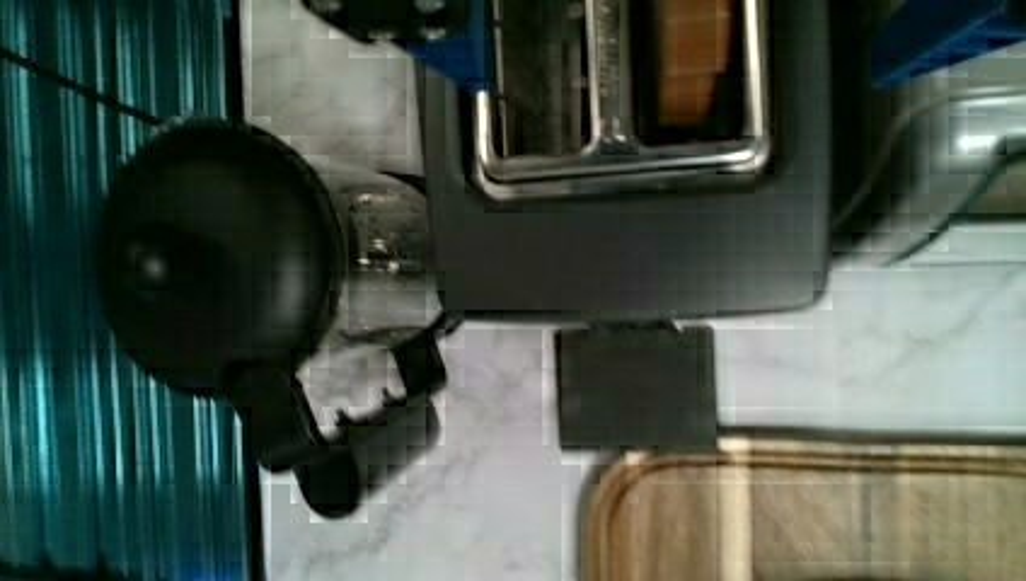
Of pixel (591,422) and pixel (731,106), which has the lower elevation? pixel (591,422)
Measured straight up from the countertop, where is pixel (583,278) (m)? 0.181 m
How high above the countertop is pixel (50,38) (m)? 0.000 m
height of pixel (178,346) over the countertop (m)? 0.200 m
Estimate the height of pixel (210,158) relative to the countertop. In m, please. 0.199 m
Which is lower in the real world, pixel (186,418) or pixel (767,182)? pixel (186,418)
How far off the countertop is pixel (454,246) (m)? 0.181 m
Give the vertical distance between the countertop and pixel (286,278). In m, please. 0.198 m
